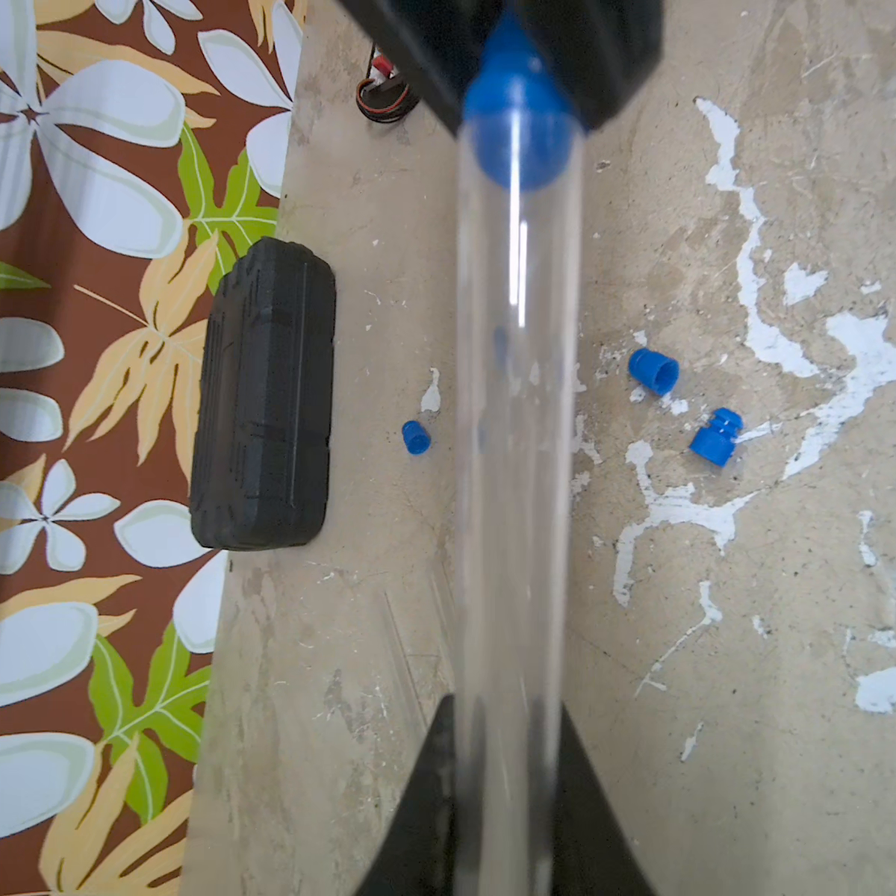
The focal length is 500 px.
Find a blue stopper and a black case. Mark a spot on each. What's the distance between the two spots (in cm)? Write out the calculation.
Blue stopper: at (714, 443), depth ≈ 20.4 cm
Black case: at (266, 399), depth ≈ 39.3 cm
Gap in the image plane ≈ 27.1 cm
Depth gap = 39.3 - 20.4 = 18.9 cm
Distance = √(gap in the image plane² + depth gap²) = √(27.1² + 18.9²) = 33.0 cm
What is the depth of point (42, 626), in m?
0.456
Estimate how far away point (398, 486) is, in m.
0.362
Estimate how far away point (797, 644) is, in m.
0.186
